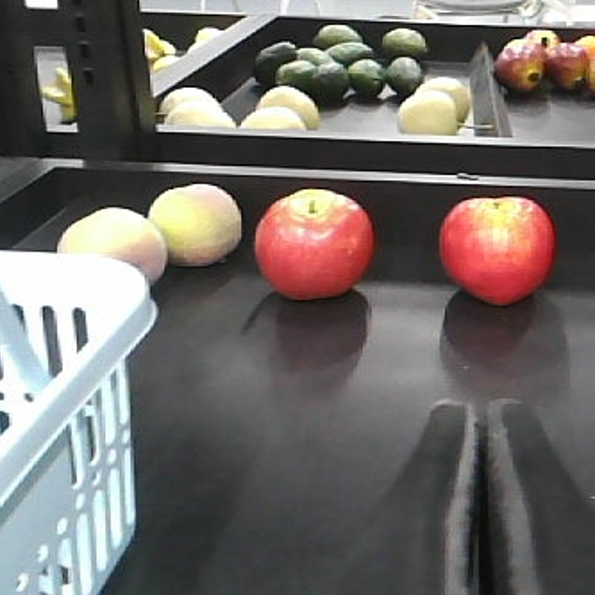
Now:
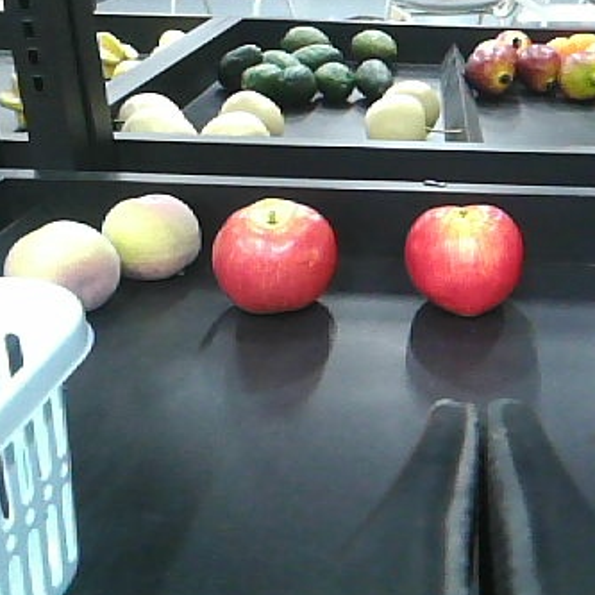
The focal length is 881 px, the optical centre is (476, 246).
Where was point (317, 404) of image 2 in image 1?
[355, 385]
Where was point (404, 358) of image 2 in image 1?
[438, 343]
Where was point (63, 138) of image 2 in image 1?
[110, 130]
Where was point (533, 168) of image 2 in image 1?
[563, 163]
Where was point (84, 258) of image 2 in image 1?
[133, 243]
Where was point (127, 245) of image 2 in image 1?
[173, 232]
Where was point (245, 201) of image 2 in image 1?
[285, 191]
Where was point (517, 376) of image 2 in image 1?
[547, 362]
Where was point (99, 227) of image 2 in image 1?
[146, 215]
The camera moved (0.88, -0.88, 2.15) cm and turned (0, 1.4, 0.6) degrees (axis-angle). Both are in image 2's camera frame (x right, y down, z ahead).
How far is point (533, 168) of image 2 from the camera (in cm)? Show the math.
Same point in image 1: (563, 163)
Lens distortion: small
Corrected for the turn = (563, 163) rotated by (0, -1.4, -0.6) degrees = (540, 162)
Disparity in x = 540 - 533 = 7 px, too small to triangulate
Depth by eye ~ 92.3 cm
